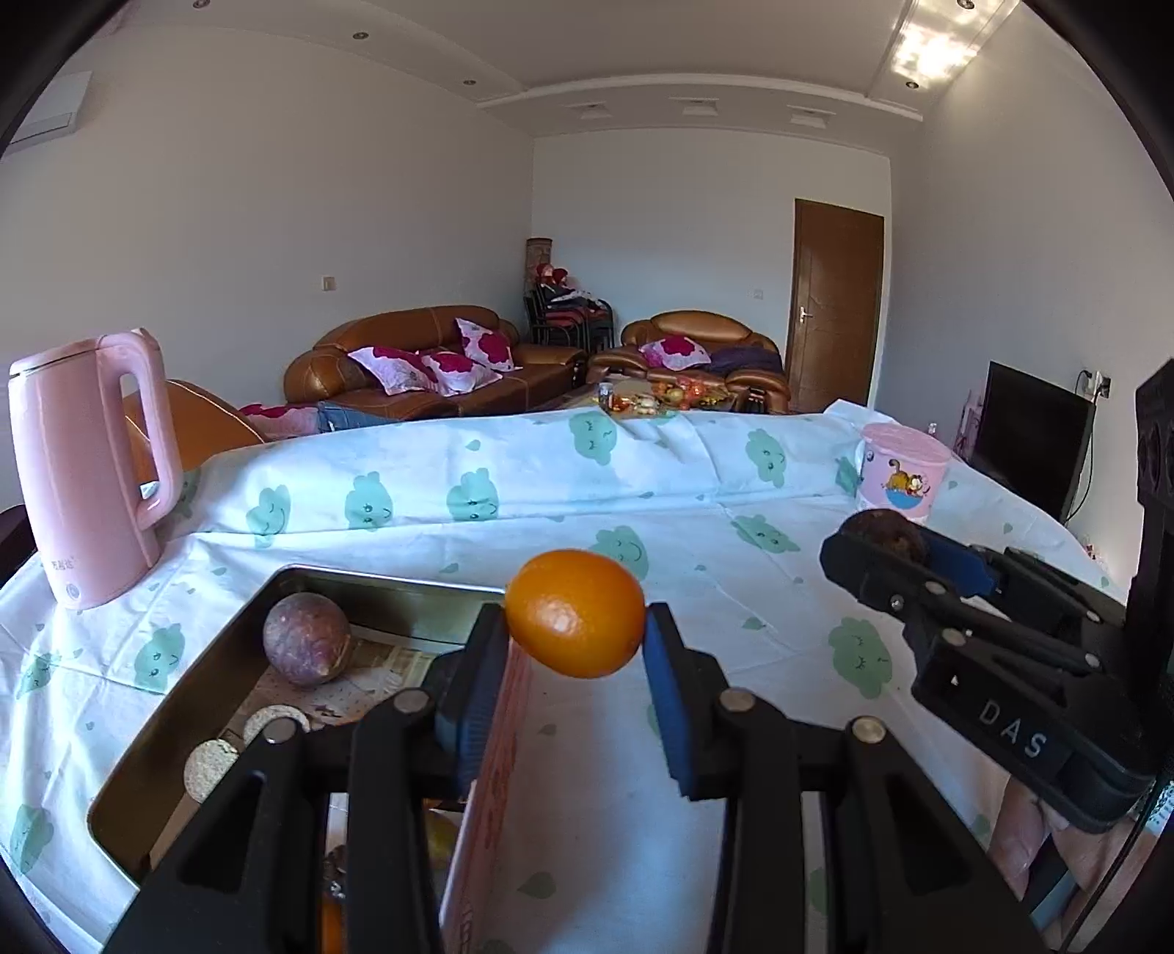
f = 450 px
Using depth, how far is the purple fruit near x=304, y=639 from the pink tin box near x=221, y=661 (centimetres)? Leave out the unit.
5.1
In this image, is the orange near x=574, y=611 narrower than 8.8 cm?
yes
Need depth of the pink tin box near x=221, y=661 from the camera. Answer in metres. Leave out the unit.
0.160
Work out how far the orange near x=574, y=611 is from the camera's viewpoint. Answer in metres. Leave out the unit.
0.109
